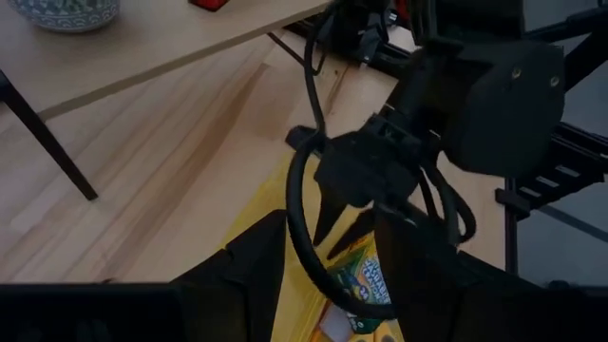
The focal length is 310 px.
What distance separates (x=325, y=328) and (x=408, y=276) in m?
0.303

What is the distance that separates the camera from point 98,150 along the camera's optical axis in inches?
15.50

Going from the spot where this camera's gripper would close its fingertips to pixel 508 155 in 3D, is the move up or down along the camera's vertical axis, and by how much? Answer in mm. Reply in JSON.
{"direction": "up", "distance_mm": 30}

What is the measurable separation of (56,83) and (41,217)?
0.168 meters

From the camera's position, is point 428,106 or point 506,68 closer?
point 506,68

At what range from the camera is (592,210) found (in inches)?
71.78

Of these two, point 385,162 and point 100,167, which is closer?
point 385,162

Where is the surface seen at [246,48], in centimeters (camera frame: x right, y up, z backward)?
(-10.9, 22.9, -56.0)

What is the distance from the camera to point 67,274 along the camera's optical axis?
31.8cm

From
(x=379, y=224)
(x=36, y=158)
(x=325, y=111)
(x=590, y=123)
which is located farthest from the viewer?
(x=590, y=123)

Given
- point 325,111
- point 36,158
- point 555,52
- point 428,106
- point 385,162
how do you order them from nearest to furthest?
point 555,52 < point 385,162 < point 428,106 < point 36,158 < point 325,111

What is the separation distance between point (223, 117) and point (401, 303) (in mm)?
431

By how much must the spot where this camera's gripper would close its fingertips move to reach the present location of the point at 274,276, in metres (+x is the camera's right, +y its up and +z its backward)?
(-0.019, -0.010, 0.023)

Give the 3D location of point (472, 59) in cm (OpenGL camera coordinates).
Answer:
(10.6, 7.3, -19.4)

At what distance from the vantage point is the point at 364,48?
596mm

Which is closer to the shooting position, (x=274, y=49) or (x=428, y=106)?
(x=428, y=106)

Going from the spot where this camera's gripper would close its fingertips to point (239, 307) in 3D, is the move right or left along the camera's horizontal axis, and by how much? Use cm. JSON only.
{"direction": "left", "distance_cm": 2.2}

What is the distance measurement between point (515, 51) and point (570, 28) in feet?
1.383

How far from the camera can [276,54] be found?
1.877 ft

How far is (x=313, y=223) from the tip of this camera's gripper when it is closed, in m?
0.306

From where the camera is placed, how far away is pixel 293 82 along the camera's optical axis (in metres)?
0.545

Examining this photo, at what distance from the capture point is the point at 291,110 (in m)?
0.508

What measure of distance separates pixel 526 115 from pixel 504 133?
0.050 ft

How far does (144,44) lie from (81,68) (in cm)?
6.3

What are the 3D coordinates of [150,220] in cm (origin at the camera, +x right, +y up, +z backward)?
(-18.5, -5.6, -36.5)

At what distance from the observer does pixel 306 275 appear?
372 mm

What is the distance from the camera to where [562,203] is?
179.7 centimetres
